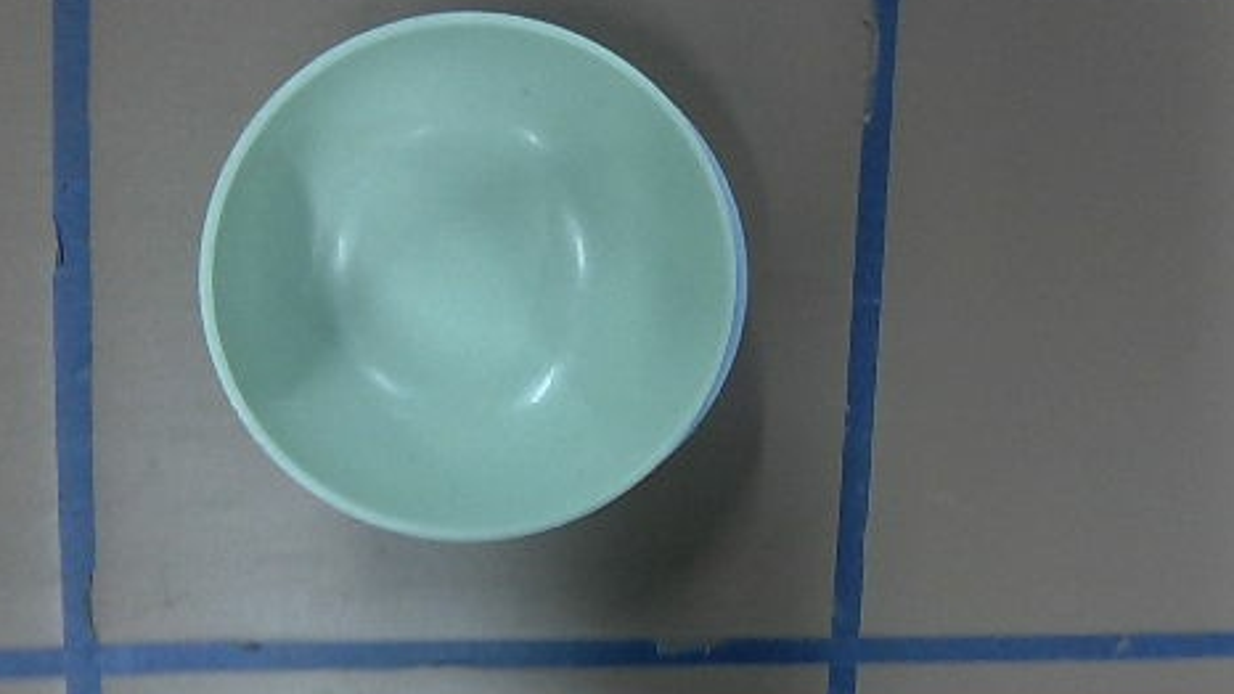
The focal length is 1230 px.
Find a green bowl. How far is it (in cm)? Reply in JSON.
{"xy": [475, 268], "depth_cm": 37.2}
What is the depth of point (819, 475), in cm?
41.3
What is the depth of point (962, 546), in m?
0.425
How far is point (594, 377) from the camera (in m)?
0.374
